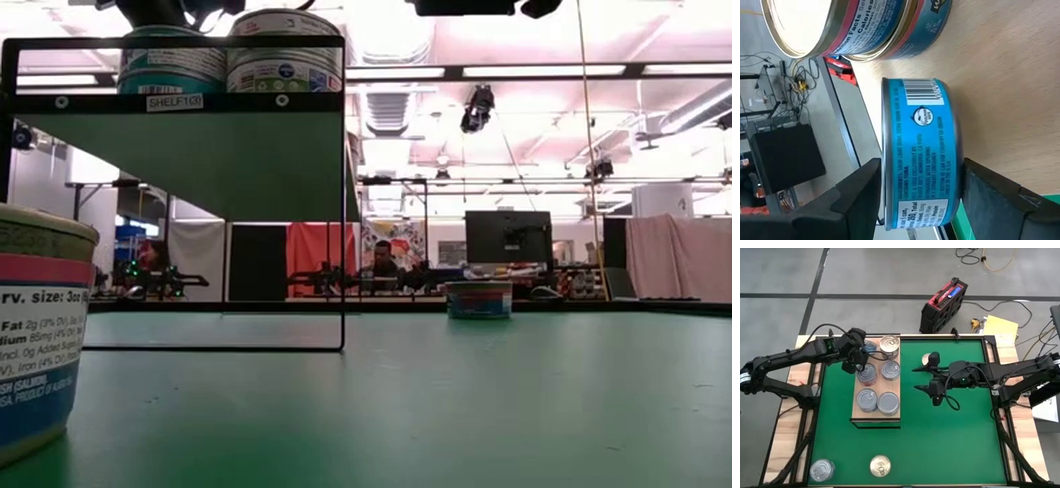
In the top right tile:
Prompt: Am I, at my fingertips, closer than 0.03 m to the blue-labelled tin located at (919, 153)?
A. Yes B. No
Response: A

